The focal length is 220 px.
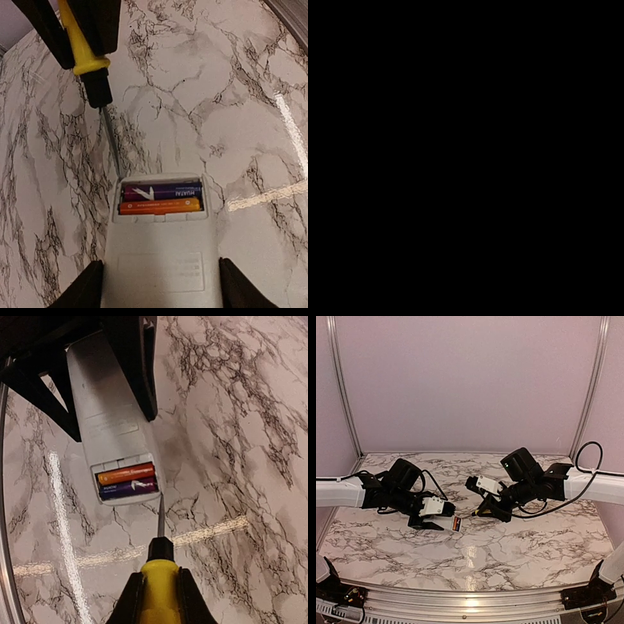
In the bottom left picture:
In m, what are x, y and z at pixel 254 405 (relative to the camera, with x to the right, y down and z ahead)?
(0.153, -0.099, 0.303)

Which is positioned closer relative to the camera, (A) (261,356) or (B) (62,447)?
(B) (62,447)

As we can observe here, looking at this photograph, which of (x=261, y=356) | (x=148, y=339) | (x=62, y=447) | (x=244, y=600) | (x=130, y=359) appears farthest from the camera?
(x=261, y=356)

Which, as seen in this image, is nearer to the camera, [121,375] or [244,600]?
[121,375]

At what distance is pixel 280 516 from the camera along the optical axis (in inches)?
9.85

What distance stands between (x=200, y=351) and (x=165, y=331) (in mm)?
81

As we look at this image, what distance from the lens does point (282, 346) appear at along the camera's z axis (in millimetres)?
358

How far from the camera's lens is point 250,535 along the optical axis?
24.4 centimetres

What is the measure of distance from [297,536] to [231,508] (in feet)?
0.347

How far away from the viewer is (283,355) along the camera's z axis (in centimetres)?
34.7

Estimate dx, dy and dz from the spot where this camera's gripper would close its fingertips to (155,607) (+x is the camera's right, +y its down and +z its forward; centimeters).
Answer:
(-0.1, 0.1, -2.2)

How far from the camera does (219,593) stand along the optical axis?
0.222m

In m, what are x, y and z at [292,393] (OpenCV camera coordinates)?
(0.240, -0.131, 0.315)

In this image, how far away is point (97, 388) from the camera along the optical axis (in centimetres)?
14.3

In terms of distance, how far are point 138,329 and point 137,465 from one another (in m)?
0.088

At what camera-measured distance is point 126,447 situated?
149mm

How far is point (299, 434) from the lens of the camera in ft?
0.949

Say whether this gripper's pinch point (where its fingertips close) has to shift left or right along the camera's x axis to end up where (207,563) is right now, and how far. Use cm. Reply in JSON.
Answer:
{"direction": "right", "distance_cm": 5.9}

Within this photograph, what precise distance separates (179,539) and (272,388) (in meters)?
0.281

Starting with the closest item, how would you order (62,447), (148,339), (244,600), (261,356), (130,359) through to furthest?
(130,359) → (148,339) → (244,600) → (62,447) → (261,356)

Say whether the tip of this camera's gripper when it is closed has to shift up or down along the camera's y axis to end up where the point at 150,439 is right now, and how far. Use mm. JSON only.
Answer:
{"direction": "up", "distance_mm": 71}

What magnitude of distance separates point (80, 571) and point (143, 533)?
0.288 feet

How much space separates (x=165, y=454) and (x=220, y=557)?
0.465 feet

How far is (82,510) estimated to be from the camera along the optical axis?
0.252 meters

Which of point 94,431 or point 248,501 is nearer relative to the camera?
point 94,431

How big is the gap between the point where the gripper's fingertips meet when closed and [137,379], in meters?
0.105

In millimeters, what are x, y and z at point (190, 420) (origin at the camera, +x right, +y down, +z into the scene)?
(50, -66, 292)
